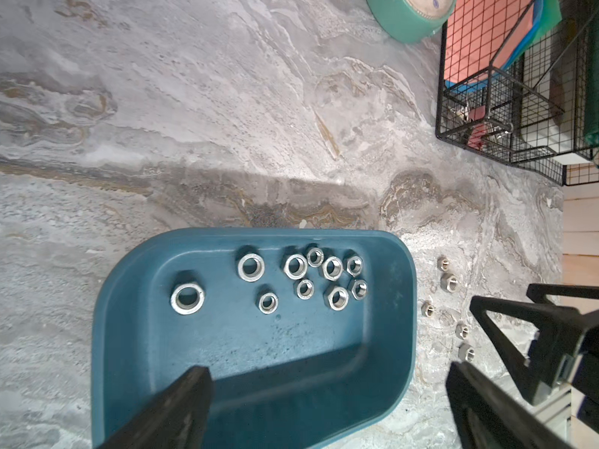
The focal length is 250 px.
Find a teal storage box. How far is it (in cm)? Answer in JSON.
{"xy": [312, 368], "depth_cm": 26.3}
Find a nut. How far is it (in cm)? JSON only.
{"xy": [449, 283], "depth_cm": 36.1}
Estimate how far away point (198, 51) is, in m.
0.21
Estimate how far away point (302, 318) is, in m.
0.26
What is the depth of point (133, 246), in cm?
19.4
